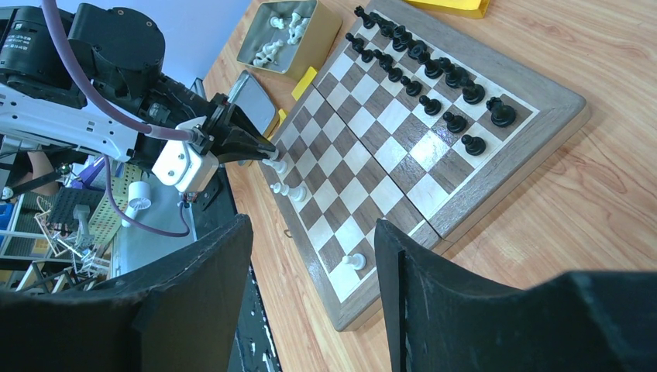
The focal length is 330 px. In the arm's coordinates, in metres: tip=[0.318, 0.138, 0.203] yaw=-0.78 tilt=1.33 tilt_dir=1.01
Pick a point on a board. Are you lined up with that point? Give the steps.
Board: at (448, 184)
Where the gripper would land if lowered straight down: (454, 263)
Error right in the image ≈ 0.005 m
Error up in the image ≈ 0.066 m
Image right, in the arm's axes = (cos(yaw), sin(yaw)) = (cos(-0.78), sin(-0.78)) = (0.711, -0.703)
Image up, in the arm's axes = (-sin(yaw), cos(yaw)) = (0.703, 0.711)
Move = error right · image right + error up · image up = 0.005 · (0.711, -0.703) + 0.066 · (0.703, 0.711) = (0.050, 0.043) m
Goal = tip + move = (0.318, 0.138) + (0.050, 0.043) = (0.368, 0.181) m
Distance to move = √(0.050² + 0.043²) = 0.066 m
Lined up (within 0.02 m)? 0.066 ≥ 0.02, so no
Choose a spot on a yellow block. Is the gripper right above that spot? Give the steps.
Yellow block: at (311, 73)
Where the gripper would land if lowered straight down: (454, 263)
Error right in the image ≈ -0.165 m
Error up in the image ≈ 0.279 m
Image right, in the arm's axes = (cos(yaw), sin(yaw)) = (cos(-0.78), sin(-0.78)) = (0.711, -0.703)
Image up, in the arm's axes = (-sin(yaw), cos(yaw)) = (0.703, 0.711)
Move = error right · image right + error up · image up = -0.165 · (0.711, -0.703) + 0.279 · (0.703, 0.711) = (0.079, 0.314) m
Goal = tip + move = (0.318, 0.138) + (0.079, 0.314) = (0.397, 0.452) m
Distance to move = √(0.079² + 0.314²) = 0.324 m
Lined up (within 0.02 m)? 0.324 ≥ 0.02, so no
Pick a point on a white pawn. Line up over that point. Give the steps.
White pawn: at (354, 261)
Where the gripper would land if lowered straight down: (454, 263)
Error right in the image ≈ -0.093 m
Error up in the image ≈ 0.010 m
Image right, in the arm's axes = (cos(yaw), sin(yaw)) = (cos(-0.78), sin(-0.78)) = (0.711, -0.703)
Image up, in the arm's axes = (-sin(yaw), cos(yaw)) = (0.703, 0.711)
Move = error right · image right + error up · image up = -0.093 · (0.711, -0.703) + 0.010 · (0.703, 0.711) = (-0.059, 0.072) m
Goal = tip + move = (0.318, 0.138) + (-0.059, 0.072) = (0.259, 0.210) m
Distance to move = √((-0.059)² + 0.072²) = 0.093 m
Already lined up (within 0.02 m)? 0.093 ≥ 0.02, so no
